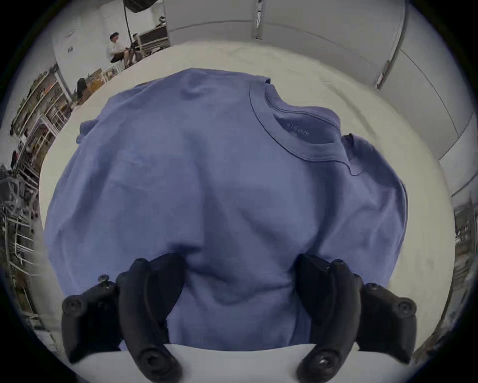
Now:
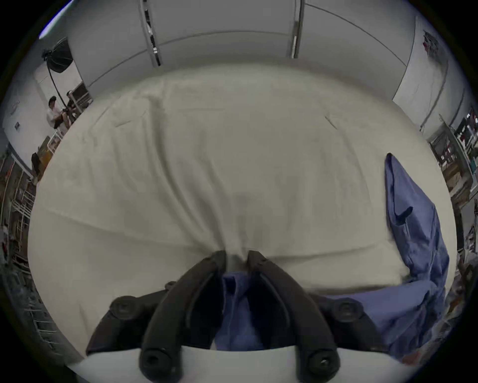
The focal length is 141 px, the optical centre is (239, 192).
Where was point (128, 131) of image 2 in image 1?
[313, 83]
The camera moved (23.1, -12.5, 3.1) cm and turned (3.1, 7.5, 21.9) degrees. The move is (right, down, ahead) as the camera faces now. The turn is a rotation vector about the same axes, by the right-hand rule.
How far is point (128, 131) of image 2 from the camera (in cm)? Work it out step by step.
Same point in image 1: (313, 83)
Lens distortion: too large to triangulate
Depth: about 18.9 cm
